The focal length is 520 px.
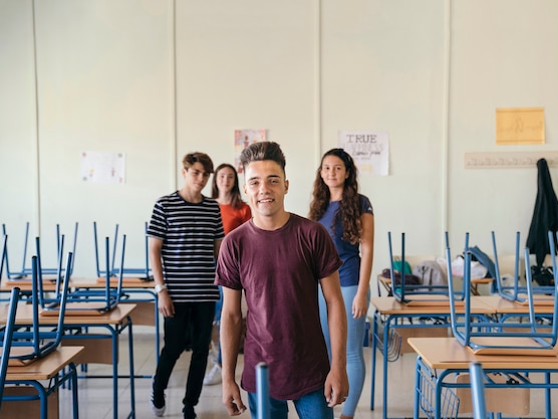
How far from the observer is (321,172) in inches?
99.0

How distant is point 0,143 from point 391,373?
3957 mm

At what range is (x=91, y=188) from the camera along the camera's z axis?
4.81m

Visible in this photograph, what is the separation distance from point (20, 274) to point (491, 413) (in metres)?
3.35

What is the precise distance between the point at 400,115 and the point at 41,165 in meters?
3.33

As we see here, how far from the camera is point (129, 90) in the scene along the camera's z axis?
479cm

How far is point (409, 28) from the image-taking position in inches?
186

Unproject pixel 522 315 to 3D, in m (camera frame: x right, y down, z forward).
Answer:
(1.24, 0.54, 2.66)

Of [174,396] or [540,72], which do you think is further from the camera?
[540,72]

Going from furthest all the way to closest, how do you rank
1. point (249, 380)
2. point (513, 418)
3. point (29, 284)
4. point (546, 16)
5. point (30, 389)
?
point (546, 16), point (29, 284), point (513, 418), point (30, 389), point (249, 380)

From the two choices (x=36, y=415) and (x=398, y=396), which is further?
(x=398, y=396)

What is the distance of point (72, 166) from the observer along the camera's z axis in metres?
4.81

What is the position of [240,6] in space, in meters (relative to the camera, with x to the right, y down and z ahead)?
(-0.35, -1.86, 4.78)

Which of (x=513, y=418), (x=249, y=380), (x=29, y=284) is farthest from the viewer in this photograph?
(x=29, y=284)

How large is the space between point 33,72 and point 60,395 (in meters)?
2.99

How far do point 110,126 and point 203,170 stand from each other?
99.7 inches

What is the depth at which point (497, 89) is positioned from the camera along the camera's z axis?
4758mm

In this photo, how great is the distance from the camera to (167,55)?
478 cm

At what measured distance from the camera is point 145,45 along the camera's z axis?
4773 mm

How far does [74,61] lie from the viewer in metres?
4.78

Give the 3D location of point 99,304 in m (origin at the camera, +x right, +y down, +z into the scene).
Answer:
(-0.94, 0.50, 2.75)

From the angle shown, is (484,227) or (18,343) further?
(484,227)

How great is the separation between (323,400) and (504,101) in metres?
4.15
